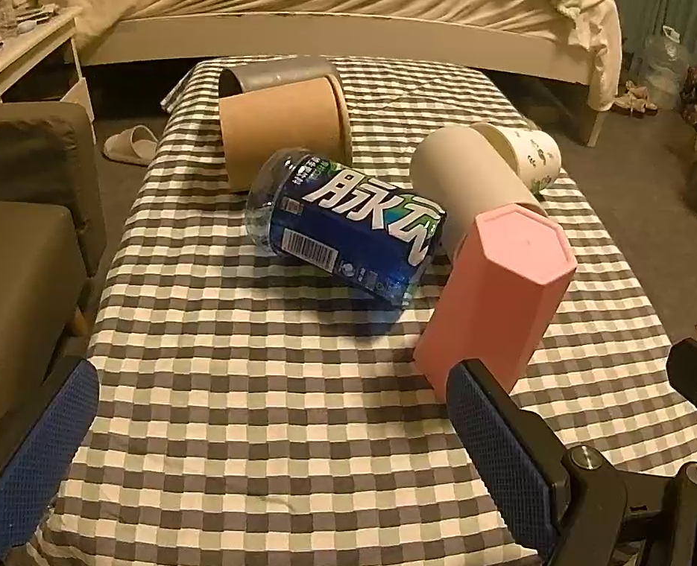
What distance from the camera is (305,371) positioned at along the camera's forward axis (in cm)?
24.7

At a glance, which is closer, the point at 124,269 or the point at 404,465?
the point at 404,465

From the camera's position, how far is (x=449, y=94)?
20.28 inches

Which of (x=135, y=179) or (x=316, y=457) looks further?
(x=135, y=179)

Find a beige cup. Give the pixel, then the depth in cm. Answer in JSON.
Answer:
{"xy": [468, 173], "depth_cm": 28.3}

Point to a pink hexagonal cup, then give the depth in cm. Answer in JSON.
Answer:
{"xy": [498, 300], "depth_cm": 19.3}

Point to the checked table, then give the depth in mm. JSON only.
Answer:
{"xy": [289, 397], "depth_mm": 235}

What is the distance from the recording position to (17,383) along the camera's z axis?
0.475 meters

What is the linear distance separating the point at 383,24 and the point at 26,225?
3.598ft

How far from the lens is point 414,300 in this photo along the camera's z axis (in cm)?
29.2

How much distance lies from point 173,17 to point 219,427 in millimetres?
1280

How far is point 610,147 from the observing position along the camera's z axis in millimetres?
1604

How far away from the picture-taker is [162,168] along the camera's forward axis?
0.357m

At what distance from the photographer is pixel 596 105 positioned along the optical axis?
1399 millimetres

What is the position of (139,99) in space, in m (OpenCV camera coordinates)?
(-0.755, -0.670, 1.455)

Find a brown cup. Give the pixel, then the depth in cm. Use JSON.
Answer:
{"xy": [282, 129], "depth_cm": 29.7}

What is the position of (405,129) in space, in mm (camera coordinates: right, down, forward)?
(60, -151, 440)

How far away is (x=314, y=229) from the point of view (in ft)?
0.837

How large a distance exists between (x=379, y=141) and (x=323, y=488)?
31.7 centimetres

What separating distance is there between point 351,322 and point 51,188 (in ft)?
2.002

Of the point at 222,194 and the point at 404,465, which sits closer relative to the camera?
the point at 404,465

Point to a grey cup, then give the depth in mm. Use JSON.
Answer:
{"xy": [274, 73], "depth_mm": 360}

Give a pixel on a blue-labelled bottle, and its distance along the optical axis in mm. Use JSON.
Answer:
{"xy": [349, 226], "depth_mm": 247}
